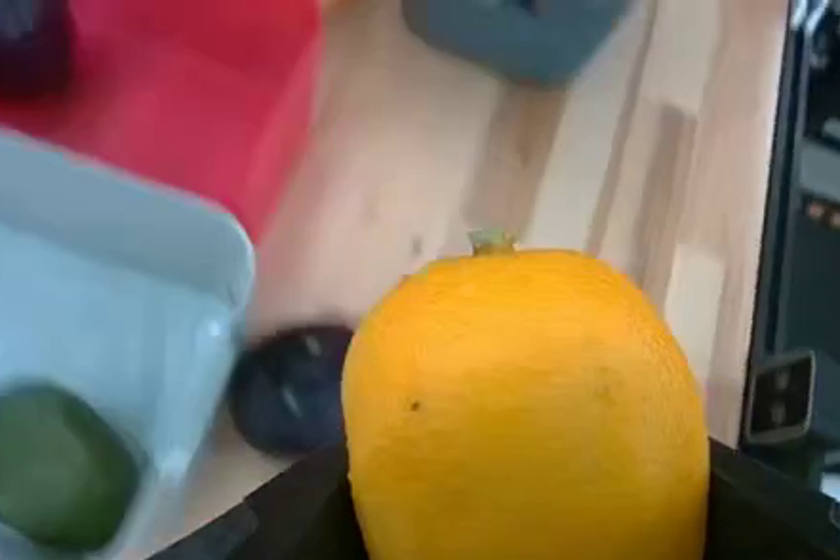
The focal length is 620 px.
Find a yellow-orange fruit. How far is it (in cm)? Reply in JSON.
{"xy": [520, 467], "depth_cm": 7.4}
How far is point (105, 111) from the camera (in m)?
0.317
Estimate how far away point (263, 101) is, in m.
0.338
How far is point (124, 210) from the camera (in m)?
0.241
